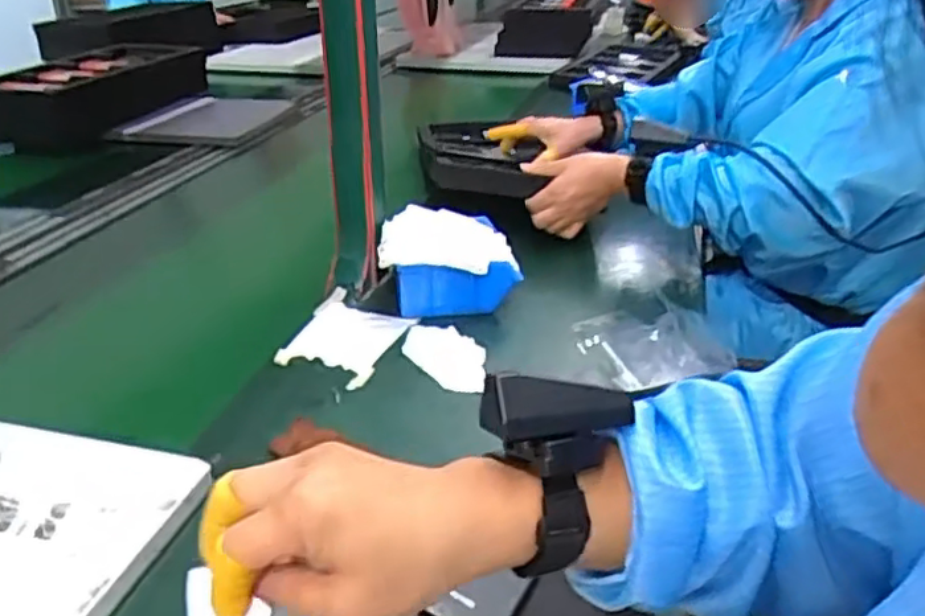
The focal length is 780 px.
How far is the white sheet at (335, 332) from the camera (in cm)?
77.6
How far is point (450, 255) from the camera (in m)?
0.801
